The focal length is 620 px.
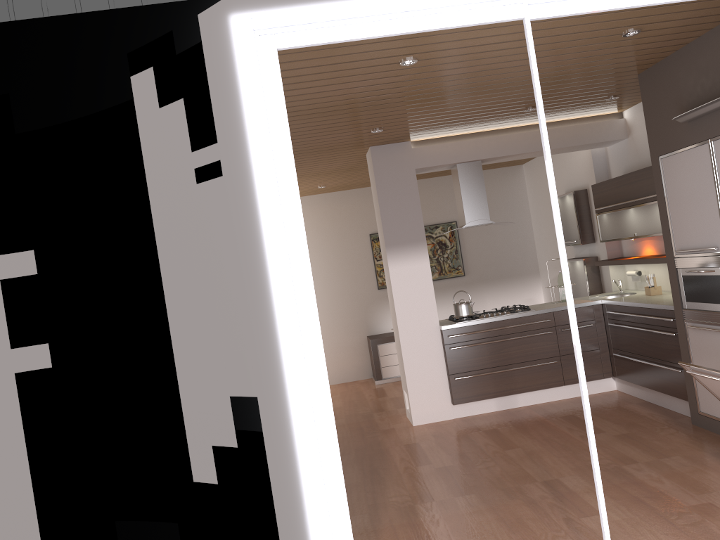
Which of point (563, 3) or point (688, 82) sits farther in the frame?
point (688, 82)

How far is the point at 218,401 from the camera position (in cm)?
242

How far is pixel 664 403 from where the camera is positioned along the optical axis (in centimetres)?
528

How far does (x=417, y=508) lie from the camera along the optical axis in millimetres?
3966

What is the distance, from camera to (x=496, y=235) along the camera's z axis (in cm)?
904

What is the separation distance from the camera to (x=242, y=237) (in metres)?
2.43

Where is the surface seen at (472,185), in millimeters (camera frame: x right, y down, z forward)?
(1097, -829, 6101)

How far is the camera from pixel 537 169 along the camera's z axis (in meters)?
8.57

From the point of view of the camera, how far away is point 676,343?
4879mm

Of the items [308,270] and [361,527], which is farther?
[361,527]

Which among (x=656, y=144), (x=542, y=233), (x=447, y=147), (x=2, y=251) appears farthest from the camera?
(x=542, y=233)

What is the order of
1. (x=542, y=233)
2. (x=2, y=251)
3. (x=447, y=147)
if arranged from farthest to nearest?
(x=542, y=233) > (x=447, y=147) > (x=2, y=251)

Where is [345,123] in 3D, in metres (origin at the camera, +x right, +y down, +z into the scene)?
(-0.11, -1.14, 4.86)

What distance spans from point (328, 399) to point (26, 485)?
118 centimetres

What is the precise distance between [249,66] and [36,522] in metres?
1.92

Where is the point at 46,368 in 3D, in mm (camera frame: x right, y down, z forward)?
(-1194, 376, 2372)

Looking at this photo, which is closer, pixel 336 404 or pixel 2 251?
pixel 2 251

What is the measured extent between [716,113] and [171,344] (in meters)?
3.60

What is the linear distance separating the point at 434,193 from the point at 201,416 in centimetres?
698

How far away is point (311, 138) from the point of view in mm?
5214

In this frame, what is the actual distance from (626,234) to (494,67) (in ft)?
8.82

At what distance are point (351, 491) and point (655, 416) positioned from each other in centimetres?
258

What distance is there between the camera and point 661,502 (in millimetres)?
3514
